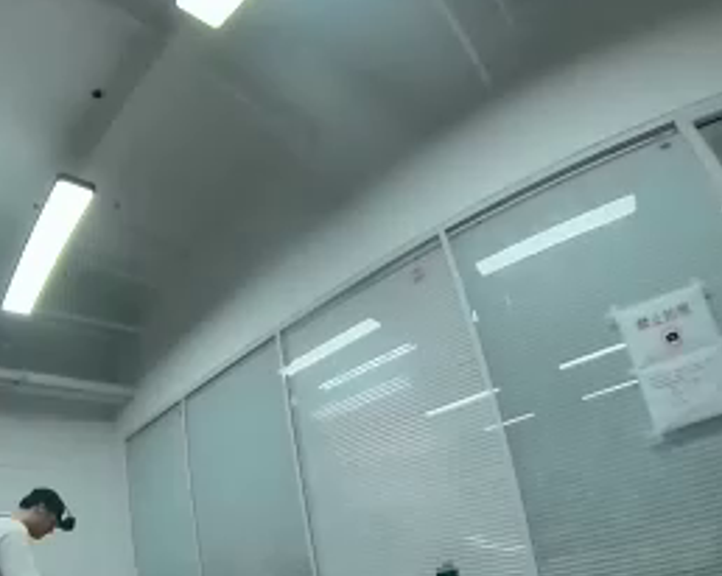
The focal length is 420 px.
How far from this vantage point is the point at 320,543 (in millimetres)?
1820

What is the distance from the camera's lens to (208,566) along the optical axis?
2.288 m

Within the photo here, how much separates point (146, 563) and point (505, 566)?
3.061 meters

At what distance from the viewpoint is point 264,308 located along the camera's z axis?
2711 mm

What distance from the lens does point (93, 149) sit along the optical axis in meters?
2.690

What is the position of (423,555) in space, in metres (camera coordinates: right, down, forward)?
(0.267, 1.076, 1.481)

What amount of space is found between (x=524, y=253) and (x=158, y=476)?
3078mm

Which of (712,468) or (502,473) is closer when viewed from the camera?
(712,468)

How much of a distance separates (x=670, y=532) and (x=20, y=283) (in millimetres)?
3478

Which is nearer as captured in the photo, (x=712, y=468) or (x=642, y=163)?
(x=712, y=468)

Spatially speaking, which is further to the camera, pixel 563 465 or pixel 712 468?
pixel 563 465

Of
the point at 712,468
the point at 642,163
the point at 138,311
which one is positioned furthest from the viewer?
the point at 138,311

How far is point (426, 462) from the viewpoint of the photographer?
165.2 centimetres

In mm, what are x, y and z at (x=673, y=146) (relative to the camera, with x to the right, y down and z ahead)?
(1206, -652, 1554)

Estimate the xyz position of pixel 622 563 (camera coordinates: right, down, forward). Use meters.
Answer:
(0.908, 0.852, 1.066)

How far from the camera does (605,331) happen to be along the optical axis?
4.737 ft

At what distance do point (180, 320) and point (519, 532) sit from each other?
2.986 meters

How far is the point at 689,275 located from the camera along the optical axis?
1338mm

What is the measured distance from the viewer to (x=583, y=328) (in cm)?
150.0

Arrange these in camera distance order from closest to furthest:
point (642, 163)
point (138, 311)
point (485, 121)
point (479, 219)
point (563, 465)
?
point (563, 465), point (642, 163), point (479, 219), point (485, 121), point (138, 311)

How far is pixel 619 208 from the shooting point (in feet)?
5.225

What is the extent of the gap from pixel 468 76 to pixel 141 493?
383.0cm

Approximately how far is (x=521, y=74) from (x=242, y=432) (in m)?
2.523
